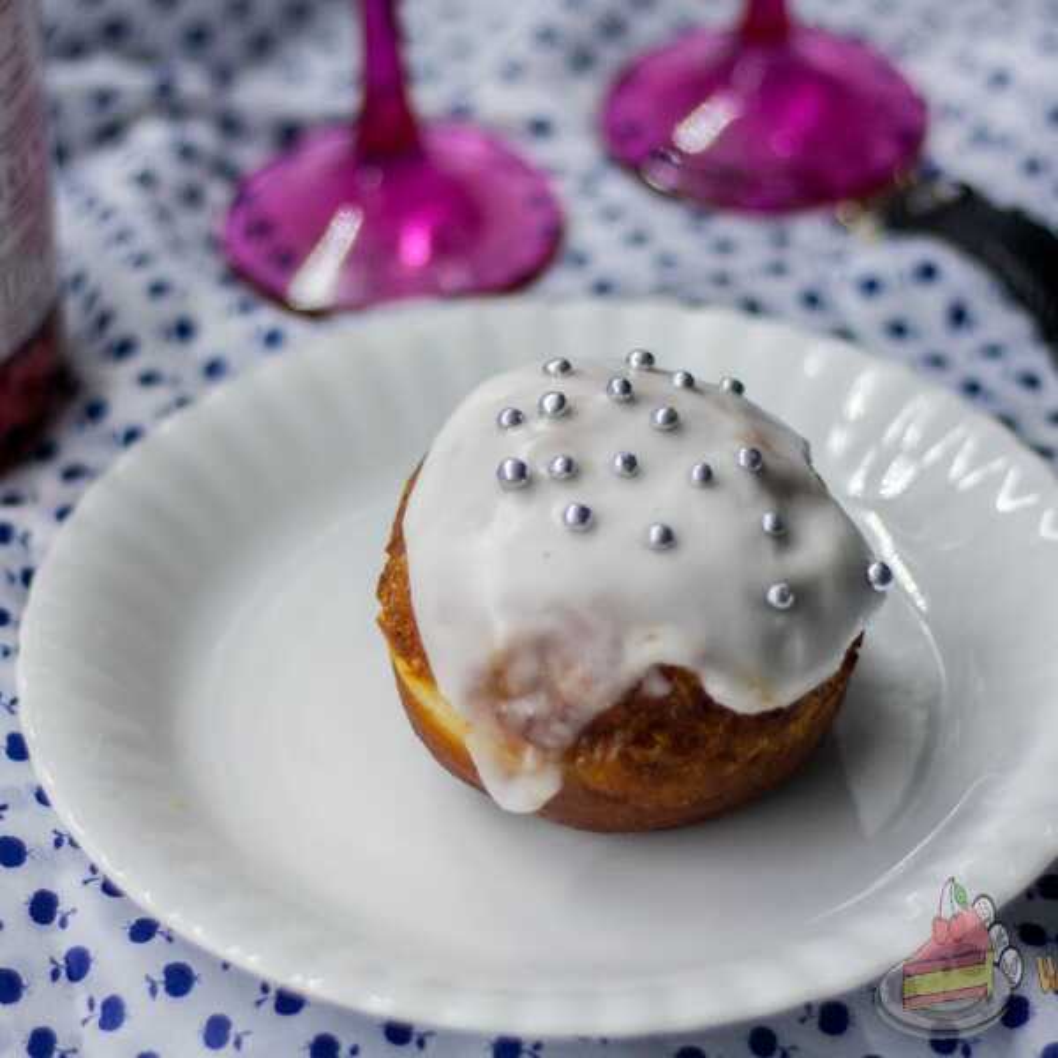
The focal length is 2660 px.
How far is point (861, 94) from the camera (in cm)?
62.6
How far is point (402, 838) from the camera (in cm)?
43.2
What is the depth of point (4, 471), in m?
0.53
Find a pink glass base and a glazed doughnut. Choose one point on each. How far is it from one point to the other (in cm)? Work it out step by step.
Pink glass base: pixel (390, 219), depth ≈ 59.0 cm
Glazed doughnut: pixel (621, 595), depth ≈ 40.4 cm
Offset in the image plane ≈ 9.1 cm
Depth offset = 59.0 - 40.4 = 18.6 cm
Straight-line distance = √(offset in the image plane² + depth offset²) = √(9.1² + 18.6²) = 20.7 cm
